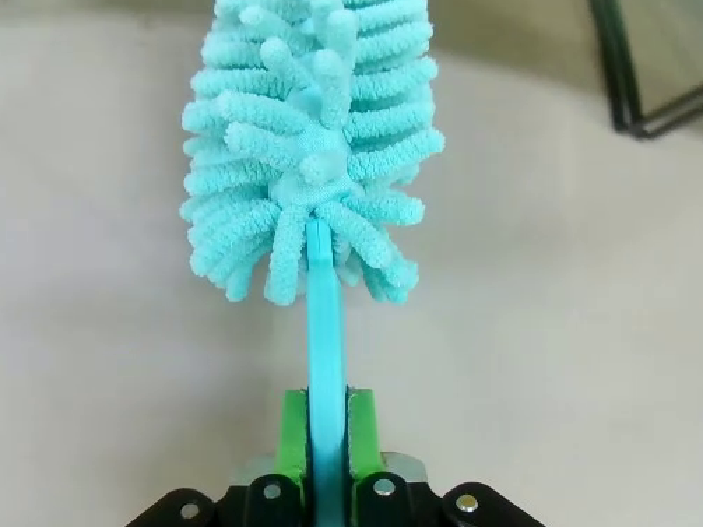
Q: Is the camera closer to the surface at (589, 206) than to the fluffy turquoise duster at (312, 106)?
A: No
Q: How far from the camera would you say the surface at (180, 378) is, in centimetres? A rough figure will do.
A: 20
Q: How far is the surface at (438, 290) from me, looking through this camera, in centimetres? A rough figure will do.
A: 23
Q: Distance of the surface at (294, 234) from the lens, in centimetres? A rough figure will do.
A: 12
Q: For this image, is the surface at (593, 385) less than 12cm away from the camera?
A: No
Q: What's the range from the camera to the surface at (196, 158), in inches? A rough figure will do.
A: 5
